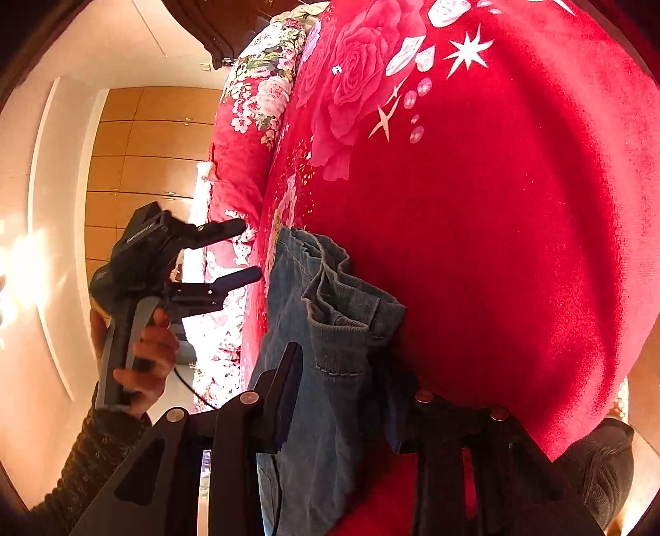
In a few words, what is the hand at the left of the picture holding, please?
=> A black handheld gripper
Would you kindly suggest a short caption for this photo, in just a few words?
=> Handling clothes on a red floral bed
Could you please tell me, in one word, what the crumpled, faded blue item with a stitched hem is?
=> Jeans
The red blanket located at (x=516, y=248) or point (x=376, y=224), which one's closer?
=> The red blanket located at (x=516, y=248).
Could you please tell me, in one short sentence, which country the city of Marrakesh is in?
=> Marrakesh is in Morocco.
